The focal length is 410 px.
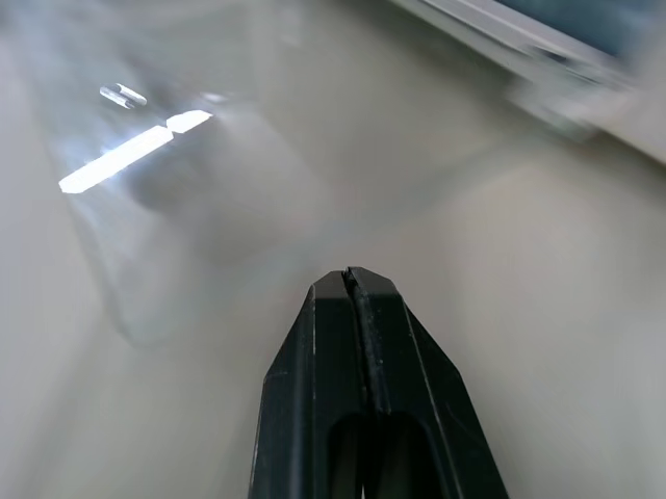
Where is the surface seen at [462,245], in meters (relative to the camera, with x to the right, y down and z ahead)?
(0.038, -0.001, 0.116)

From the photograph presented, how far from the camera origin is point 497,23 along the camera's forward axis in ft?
0.415

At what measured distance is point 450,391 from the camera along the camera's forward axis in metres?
0.060

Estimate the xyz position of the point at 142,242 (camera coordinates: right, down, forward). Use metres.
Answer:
(-0.057, -0.002, 0.124)

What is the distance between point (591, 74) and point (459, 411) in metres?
0.105

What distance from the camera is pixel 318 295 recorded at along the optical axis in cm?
7.5

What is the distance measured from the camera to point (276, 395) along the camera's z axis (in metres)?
0.061

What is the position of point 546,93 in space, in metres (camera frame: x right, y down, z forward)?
(0.066, -0.047, 0.122)

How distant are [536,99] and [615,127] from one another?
2.3cm

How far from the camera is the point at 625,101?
0.360 feet

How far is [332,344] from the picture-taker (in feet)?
0.212

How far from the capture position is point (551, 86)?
121mm

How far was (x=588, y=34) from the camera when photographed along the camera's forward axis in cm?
11.1

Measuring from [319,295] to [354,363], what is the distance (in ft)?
0.054

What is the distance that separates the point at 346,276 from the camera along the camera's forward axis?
0.088 meters
